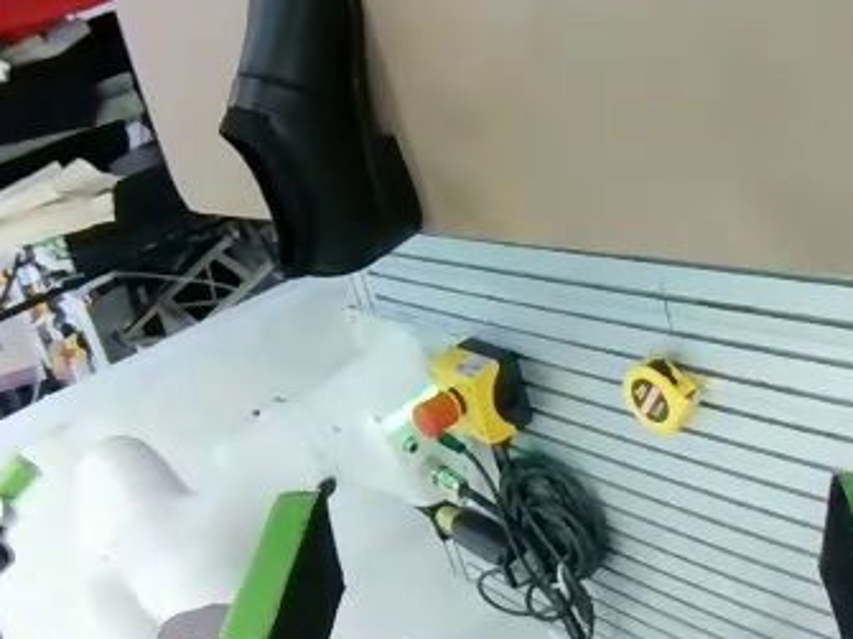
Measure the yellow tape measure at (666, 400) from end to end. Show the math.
Real size: about 5.8 cm
Edge pixels: (634, 368), (686, 420)
Size in the image = sqrt((686 - 634)^2 + (420 - 368)^2) = 74 px
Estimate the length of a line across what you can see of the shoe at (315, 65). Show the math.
Real size: about 8.9 cm
Edge pixels: (232, 90), (364, 52)
Size in the image = sqrt((364 - 232)^2 + (90 - 52)^2) = 137 px
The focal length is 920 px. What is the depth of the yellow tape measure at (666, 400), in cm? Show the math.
Distance = focal length * real size / size in the image = 920 * 5.8 / 74 = 72.1 cm
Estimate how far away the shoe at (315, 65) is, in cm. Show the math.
Distance = focal length * real size / size in the image = 920 * 8.9 / 137 = 59.8 cm
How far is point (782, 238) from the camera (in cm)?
40.6
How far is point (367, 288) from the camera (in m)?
1.062
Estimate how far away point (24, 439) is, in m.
1.668
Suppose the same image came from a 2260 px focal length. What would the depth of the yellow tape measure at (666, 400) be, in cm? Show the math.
Distance = focal length * real size / size in the image = 2260 * 5.8 / 74 = 177.1 cm
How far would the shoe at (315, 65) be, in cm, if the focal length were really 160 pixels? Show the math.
Distance = focal length * real size / size in the image = 160 * 8.9 / 137 = 10.4 cm
